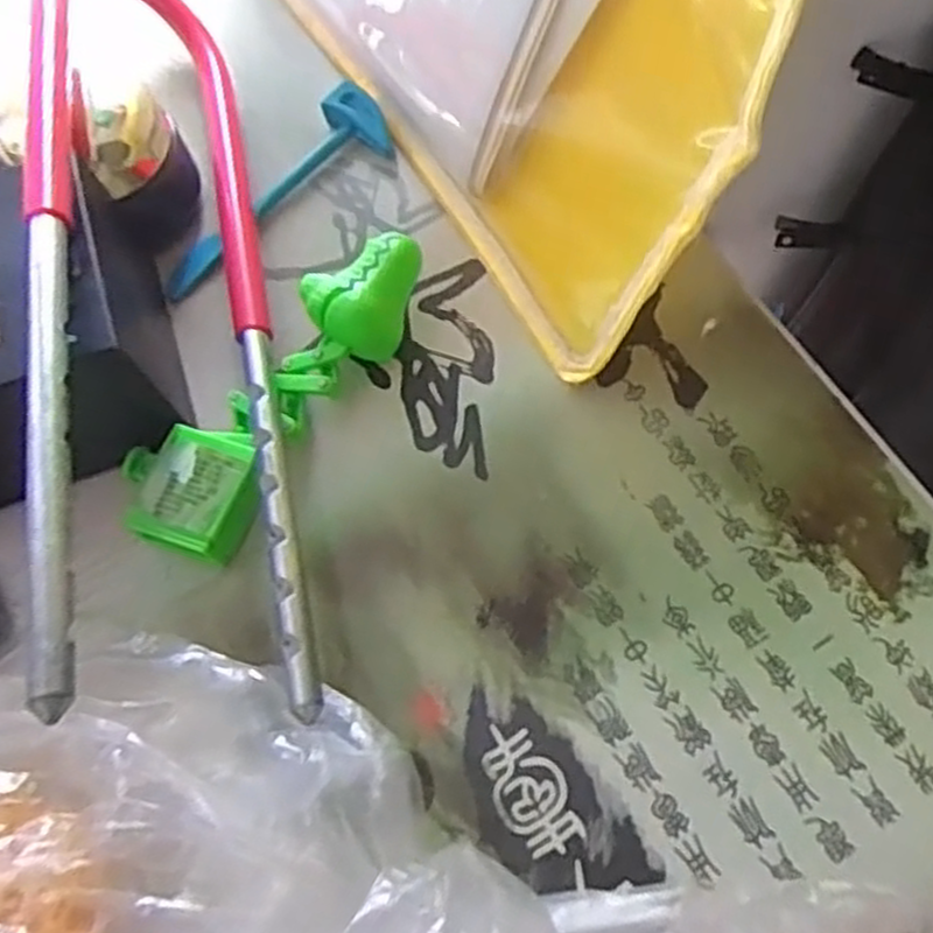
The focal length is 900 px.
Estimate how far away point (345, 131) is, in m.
0.37
